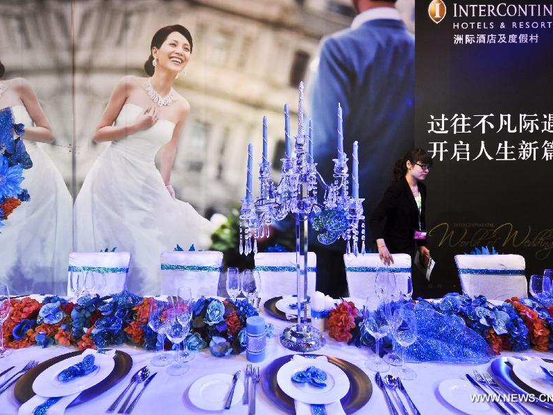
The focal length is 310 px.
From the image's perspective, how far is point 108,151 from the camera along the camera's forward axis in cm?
304

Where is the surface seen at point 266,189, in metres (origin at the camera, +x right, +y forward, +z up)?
(-0.04, 1.33, 0.08)

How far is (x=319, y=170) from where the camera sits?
305cm

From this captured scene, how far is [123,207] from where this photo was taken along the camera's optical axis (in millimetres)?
3060

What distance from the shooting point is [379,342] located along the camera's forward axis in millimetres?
1077

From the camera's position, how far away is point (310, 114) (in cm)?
302

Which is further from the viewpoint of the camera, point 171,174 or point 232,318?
point 171,174

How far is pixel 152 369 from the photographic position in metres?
0.95

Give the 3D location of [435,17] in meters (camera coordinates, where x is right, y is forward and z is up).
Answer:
(1.49, 2.97, 1.80)

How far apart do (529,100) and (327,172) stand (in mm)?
1945

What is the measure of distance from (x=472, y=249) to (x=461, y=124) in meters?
1.17

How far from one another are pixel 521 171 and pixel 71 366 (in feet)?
11.8

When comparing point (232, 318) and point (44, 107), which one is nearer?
point (232, 318)

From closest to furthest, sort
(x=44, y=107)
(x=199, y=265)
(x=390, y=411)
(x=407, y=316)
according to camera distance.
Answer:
(x=390, y=411)
(x=407, y=316)
(x=199, y=265)
(x=44, y=107)

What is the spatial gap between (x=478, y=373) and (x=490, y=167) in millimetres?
2579

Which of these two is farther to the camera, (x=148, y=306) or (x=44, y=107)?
(x=44, y=107)

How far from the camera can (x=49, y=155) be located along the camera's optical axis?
2.94 meters

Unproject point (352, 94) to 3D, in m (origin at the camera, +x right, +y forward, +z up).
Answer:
(0.74, 3.02, 1.09)

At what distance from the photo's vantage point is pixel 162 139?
3057mm

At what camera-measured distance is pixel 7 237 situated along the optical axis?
2807mm

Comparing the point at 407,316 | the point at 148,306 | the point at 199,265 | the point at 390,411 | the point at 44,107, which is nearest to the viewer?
the point at 390,411

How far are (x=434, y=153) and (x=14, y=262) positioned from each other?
4.10 m

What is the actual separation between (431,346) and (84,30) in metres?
3.89
